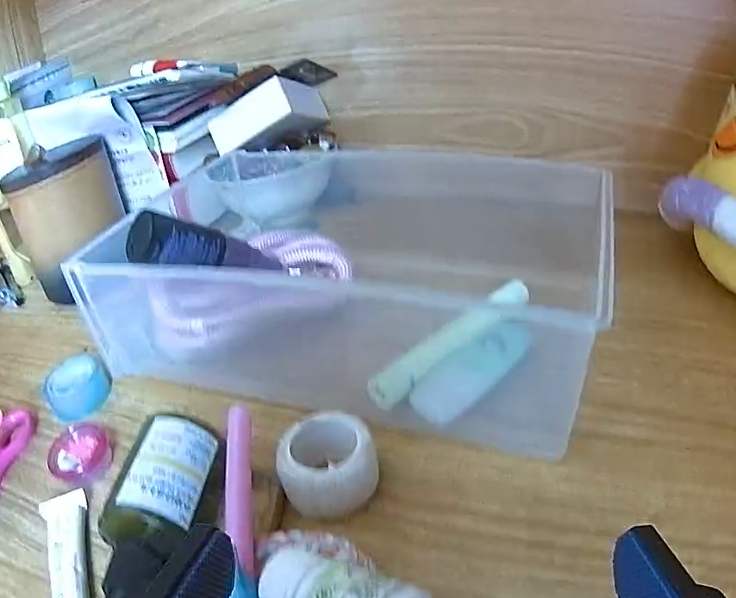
Along the depth axis, pixel x=419, y=102 lies beyond pixel x=470, y=345 by 23.4cm.
Along the depth axis, pixel x=109, y=38 lies beyond pixel x=483, y=183 by 16.2cm.
Along the depth axis, pixel x=595, y=260 lies beyond pixel x=366, y=392 by 7.9cm.
From where the picture was taken, pixel x=235, y=333 is about 23.0cm away.
